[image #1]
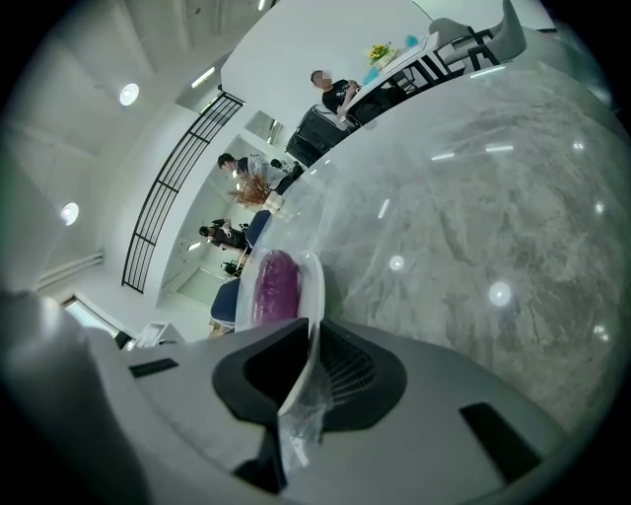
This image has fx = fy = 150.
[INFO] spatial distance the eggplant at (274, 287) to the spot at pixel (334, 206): 16.5 centimetres.
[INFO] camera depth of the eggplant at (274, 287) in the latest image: 13.3 centimetres.
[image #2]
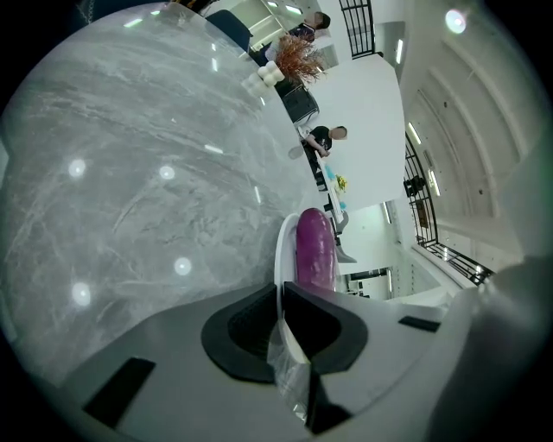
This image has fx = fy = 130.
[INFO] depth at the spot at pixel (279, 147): 28.3 centimetres.
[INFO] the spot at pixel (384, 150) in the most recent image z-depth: 219.4 centimetres.
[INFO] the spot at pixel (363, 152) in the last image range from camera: 239.6 centimetres.
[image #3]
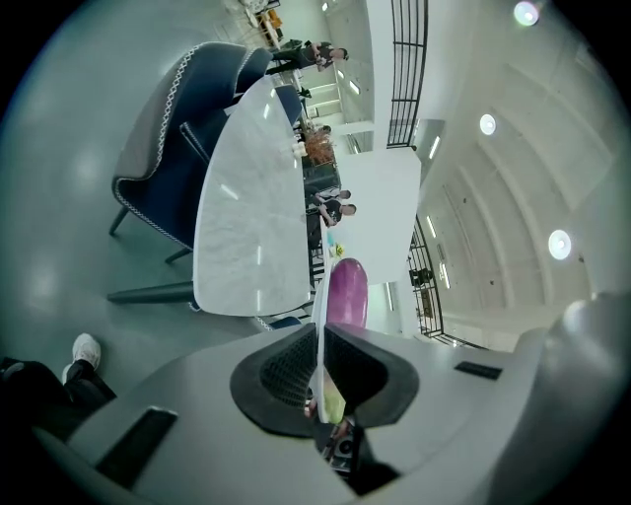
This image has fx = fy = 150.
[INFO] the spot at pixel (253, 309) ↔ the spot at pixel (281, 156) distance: 69.4 centimetres.
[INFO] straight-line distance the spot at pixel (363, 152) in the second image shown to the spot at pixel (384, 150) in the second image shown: 50.5 centimetres.
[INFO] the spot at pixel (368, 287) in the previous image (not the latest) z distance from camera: 514.5 centimetres.
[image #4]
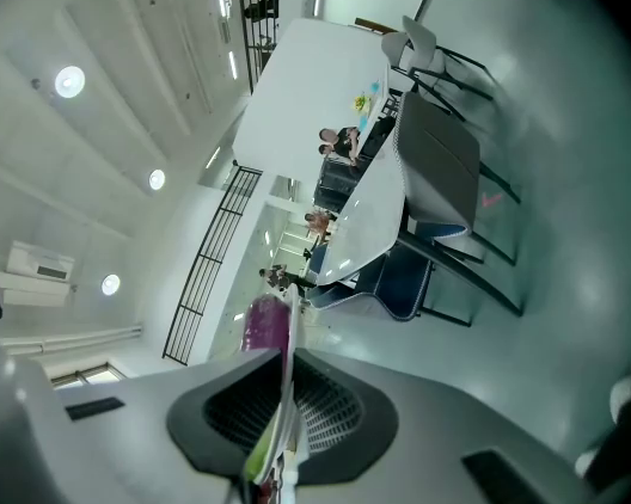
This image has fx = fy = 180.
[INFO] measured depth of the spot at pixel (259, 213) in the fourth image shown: 506.9 centimetres.
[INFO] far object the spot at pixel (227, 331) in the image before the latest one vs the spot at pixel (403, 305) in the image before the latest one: The spot at pixel (403, 305) in the image before the latest one.
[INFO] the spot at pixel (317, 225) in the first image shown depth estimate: 26.3 centimetres.
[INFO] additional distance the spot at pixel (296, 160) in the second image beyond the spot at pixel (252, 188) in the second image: 22.4 centimetres.
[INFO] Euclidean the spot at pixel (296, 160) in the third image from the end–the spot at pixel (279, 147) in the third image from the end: 10.9 centimetres.
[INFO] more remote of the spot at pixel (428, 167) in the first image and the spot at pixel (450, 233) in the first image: The spot at pixel (428, 167) in the first image.
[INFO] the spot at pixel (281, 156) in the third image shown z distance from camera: 65.8 centimetres.
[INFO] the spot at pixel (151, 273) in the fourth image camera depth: 414.1 centimetres.
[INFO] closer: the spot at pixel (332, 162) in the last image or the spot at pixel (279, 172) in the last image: The spot at pixel (332, 162) in the last image.
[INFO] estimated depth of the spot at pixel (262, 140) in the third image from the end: 21.5 centimetres.
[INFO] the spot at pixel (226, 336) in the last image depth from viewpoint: 508.2 centimetres.
